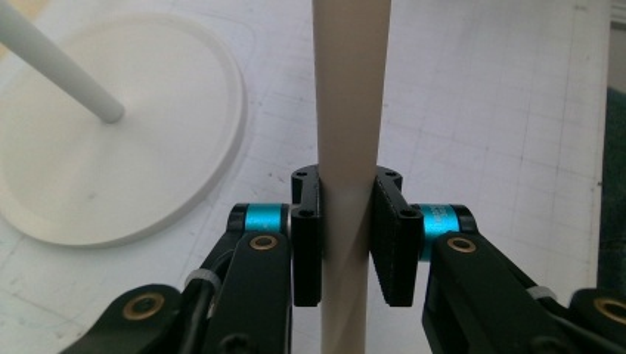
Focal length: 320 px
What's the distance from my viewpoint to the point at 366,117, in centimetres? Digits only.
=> 8.0
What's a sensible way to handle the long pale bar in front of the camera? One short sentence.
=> Close on it evenly from both sides and keep it steady while moving.
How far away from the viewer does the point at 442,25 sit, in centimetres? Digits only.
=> 27.4
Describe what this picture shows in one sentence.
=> A black two-jaw gripper with blue accents is closed around a long pale bar over a white surface with faint grid lines, with a round white base and attached rod at the upper left.
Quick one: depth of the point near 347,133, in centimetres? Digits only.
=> 8.2
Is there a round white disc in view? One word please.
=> Yes
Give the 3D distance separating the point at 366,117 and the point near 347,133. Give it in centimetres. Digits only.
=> 0.6
